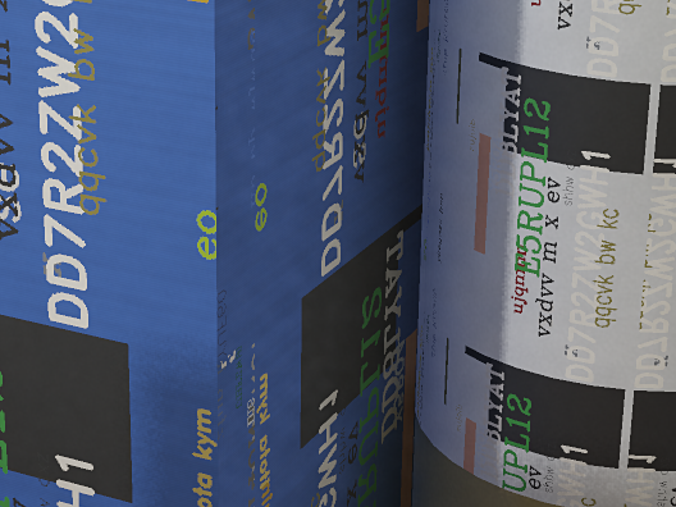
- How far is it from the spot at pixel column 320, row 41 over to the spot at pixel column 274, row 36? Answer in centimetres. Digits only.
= 1.6
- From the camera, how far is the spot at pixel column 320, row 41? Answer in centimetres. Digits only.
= 28.0
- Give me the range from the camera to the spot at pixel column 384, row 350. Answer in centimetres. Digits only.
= 32.7
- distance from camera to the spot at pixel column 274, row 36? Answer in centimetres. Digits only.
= 26.5
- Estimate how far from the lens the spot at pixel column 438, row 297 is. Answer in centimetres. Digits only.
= 31.0
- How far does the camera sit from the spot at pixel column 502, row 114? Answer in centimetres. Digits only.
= 28.4
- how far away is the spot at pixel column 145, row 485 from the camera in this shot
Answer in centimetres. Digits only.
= 28.2
